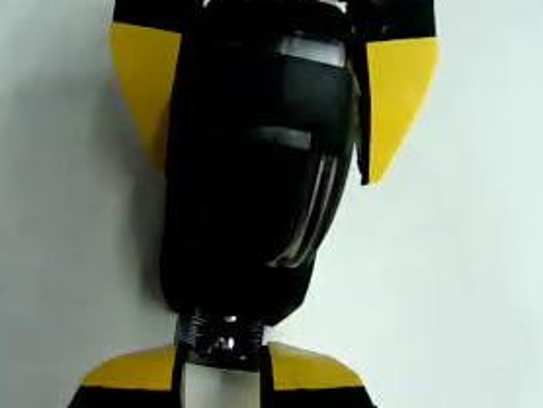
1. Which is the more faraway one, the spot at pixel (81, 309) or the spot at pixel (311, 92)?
spot at pixel (81, 309)
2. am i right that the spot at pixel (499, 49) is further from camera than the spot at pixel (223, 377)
Yes.
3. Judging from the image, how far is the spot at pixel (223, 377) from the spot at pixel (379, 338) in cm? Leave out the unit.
5.8
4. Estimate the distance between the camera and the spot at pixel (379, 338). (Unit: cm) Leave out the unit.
14.6
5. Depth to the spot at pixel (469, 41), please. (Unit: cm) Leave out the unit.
27.7
